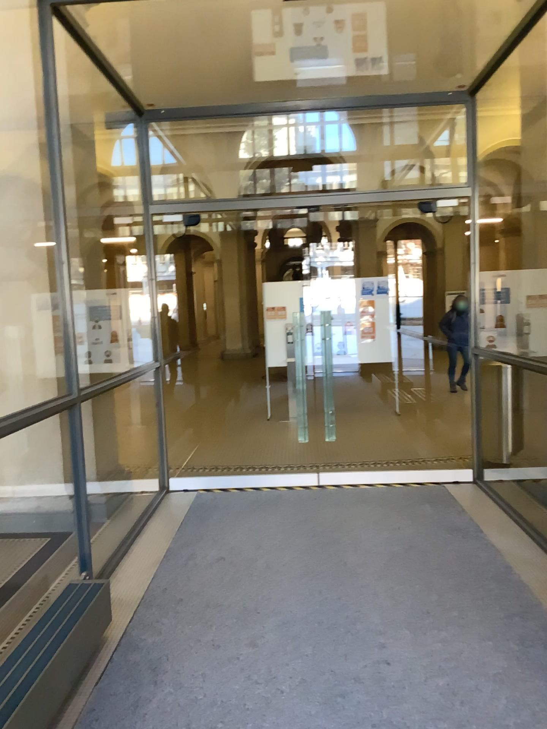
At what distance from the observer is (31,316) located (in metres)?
4.52

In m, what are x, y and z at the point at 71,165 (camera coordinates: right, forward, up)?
(-1.48, 4.45, 1.41)

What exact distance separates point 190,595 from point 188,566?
14.5 inches

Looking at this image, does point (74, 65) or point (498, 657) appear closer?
point (498, 657)

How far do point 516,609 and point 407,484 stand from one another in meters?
1.93

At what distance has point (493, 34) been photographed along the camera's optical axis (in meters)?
3.82

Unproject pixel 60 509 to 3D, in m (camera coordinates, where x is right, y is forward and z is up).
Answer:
(-1.63, 4.64, -1.17)

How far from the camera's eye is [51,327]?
457cm

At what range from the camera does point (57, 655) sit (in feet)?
7.63

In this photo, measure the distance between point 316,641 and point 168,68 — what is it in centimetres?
356

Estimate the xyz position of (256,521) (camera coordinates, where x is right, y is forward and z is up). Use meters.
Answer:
(-0.12, 4.45, -1.21)

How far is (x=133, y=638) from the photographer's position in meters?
2.91

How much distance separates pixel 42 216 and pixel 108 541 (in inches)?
93.1

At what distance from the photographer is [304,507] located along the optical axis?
468 cm

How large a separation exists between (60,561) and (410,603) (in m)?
2.12

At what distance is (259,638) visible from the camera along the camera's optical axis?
9.46 feet

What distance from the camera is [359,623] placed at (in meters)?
2.96

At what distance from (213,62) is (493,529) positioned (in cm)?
361

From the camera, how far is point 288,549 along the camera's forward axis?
3.90m
